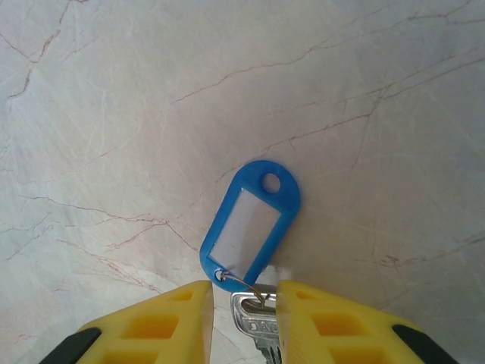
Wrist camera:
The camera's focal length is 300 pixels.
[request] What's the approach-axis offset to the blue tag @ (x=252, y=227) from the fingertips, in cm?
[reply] 1.0 cm
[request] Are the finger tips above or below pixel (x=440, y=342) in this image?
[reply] Above
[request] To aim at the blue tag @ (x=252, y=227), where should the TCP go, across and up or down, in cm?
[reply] Right: 0.3 cm, up: 1.9 cm
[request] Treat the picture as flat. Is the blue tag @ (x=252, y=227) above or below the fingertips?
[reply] Above
